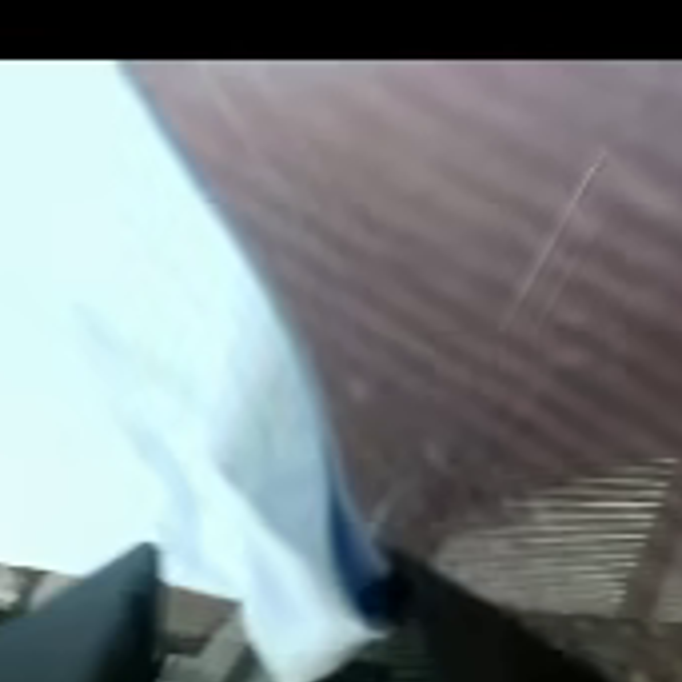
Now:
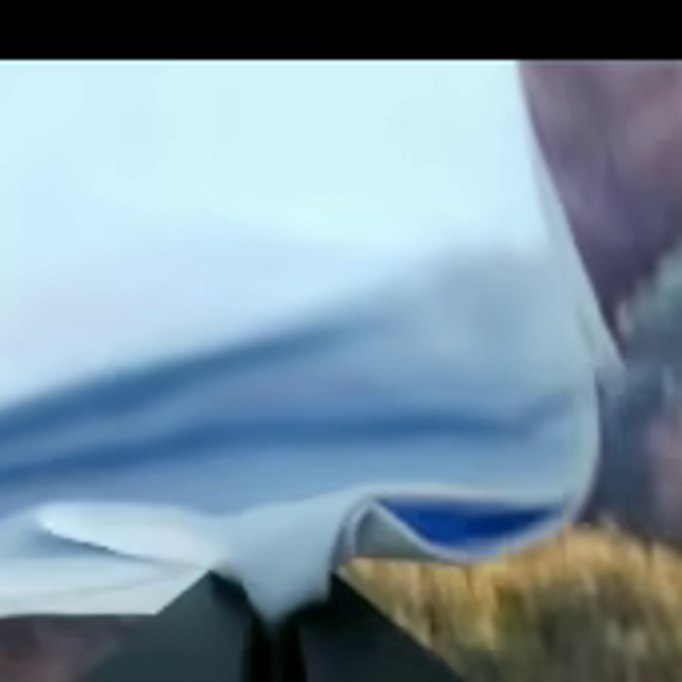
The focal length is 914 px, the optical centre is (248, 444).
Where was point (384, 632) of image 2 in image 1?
on the gripper
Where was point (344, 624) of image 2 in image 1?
on the gripper
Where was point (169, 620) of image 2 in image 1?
on the gripper
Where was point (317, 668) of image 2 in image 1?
on the gripper
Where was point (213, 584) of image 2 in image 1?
on the gripper
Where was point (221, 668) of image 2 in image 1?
on the gripper
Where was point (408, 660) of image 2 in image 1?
on the gripper
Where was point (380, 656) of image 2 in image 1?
on the gripper
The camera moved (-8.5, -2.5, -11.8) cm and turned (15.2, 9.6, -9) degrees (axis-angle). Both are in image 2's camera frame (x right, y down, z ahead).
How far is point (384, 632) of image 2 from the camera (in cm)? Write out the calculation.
Same point in image 1: it moves with the camera, so can't triangulate
Estimated depth ≈ 12.6 cm
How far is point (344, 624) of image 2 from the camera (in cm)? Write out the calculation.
Same point in image 1: it moves with the camera, so can't triangulate
Estimated depth ≈ 12.8 cm
